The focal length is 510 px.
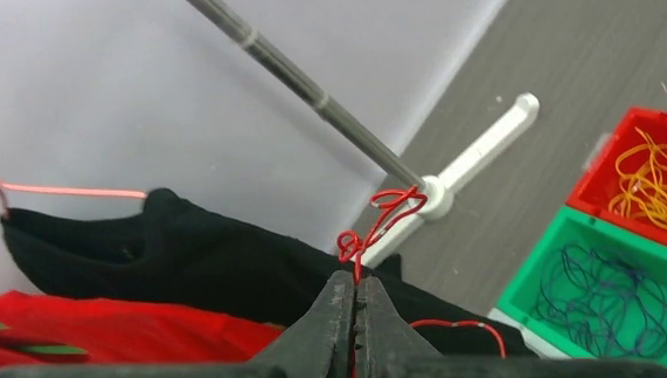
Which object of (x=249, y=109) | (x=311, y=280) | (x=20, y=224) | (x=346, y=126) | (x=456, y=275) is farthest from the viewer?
(x=249, y=109)

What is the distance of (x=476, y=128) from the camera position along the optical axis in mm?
718

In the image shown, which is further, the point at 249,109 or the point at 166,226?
the point at 249,109

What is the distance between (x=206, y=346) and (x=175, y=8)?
0.42 metres

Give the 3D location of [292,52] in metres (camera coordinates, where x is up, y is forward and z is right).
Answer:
(0.179, 0.680, -0.053)

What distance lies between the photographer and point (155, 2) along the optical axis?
58.0 centimetres

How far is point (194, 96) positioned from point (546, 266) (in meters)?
0.45

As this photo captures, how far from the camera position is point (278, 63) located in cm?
47.3

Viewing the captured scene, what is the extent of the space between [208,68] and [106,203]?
0.20 meters

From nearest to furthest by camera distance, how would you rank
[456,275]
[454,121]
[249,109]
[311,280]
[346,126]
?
[311,280] < [346,126] < [456,275] < [249,109] < [454,121]

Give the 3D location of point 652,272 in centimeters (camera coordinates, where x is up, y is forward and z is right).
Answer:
(-7.6, 44.6, 29.6)

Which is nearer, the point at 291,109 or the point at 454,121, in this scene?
the point at 291,109

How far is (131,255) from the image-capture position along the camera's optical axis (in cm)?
42.2

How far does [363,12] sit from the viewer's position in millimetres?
716

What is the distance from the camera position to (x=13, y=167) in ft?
1.82

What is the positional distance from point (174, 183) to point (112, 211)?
0.260 ft

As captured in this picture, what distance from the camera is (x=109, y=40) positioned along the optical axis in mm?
567

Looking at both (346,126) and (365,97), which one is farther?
(365,97)

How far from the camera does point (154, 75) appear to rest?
601mm

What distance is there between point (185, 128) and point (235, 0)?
0.538ft

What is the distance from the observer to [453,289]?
610 millimetres

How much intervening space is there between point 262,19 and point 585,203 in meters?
0.44

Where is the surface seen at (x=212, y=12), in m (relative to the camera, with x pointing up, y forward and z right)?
(0.143, 0.427, -0.098)
